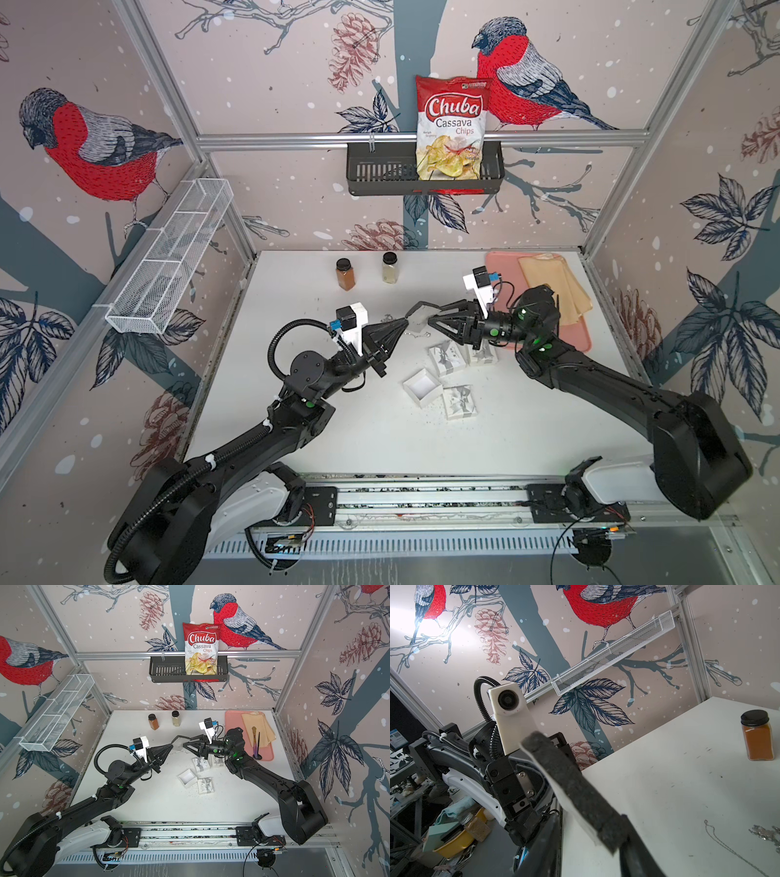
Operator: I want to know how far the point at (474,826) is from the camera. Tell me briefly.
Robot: Looking through the camera, the point at (474,826) is about 66.8 cm away.
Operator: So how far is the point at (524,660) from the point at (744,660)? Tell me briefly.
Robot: The estimated distance from the point at (744,660) to the point at (524,660) is 74.6 cm.
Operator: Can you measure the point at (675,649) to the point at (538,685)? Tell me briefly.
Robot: As the crow flies, the point at (675,649) to the point at (538,685) is 57.5 cm.
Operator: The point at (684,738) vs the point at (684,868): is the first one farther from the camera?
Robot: yes
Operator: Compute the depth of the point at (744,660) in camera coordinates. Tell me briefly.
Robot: The camera sees the point at (744,660) at a depth of 50.2 cm.
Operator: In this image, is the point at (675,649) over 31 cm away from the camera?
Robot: yes
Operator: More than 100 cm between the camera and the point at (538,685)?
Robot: no
